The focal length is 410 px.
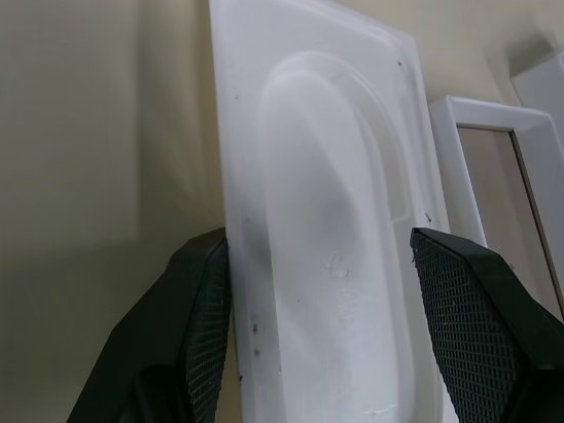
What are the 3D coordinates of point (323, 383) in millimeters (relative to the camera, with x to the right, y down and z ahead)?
(11, 46, 108)

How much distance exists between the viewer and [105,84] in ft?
0.309

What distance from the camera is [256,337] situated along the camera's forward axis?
89 millimetres

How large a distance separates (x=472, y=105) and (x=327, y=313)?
0.110 metres

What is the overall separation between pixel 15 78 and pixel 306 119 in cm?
7.9

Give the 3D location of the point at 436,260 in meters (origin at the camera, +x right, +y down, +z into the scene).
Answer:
(0.034, 0.011, 0.089)

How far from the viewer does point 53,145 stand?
0.085 meters

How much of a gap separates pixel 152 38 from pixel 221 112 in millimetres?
26

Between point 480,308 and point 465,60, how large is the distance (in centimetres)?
15.8

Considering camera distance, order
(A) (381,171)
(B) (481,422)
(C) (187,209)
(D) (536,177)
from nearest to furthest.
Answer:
(B) (481,422), (C) (187,209), (A) (381,171), (D) (536,177)

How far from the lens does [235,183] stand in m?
0.098

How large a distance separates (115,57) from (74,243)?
0.150 feet

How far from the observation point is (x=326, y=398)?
0.108 meters

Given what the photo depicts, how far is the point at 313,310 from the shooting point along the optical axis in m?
0.113

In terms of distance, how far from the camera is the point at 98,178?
0.290 feet

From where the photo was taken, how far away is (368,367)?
119 mm

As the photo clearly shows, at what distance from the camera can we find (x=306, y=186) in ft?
0.407

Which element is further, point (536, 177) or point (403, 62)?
point (536, 177)

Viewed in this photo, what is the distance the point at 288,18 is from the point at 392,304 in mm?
97

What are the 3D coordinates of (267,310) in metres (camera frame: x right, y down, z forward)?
(-0.003, 0.023, 0.094)

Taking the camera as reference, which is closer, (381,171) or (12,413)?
(12,413)

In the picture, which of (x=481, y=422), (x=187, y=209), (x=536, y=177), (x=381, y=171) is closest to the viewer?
(x=481, y=422)
